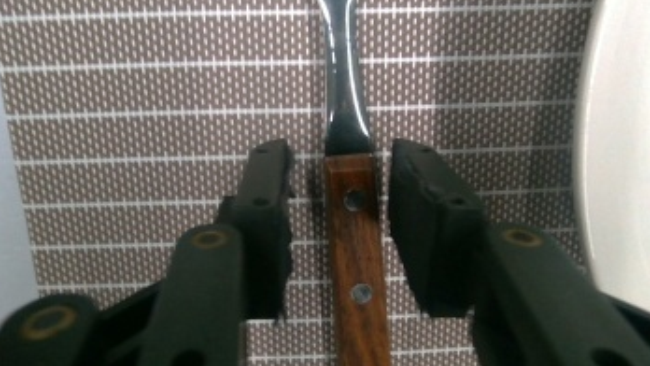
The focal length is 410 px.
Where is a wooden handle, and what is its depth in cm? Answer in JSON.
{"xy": [352, 198], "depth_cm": 8.9}
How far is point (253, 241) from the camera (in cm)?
7.0
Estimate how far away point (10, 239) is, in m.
0.118
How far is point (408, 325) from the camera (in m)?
0.127
